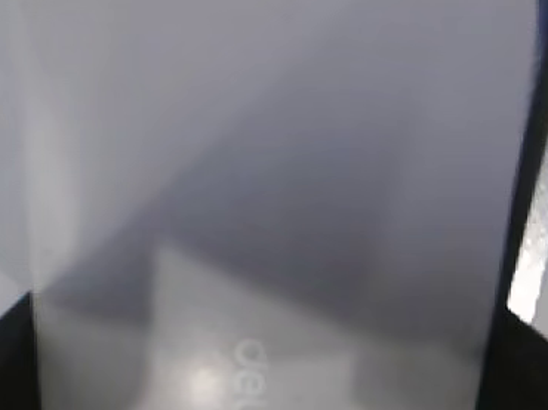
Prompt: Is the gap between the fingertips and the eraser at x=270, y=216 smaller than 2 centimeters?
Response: No

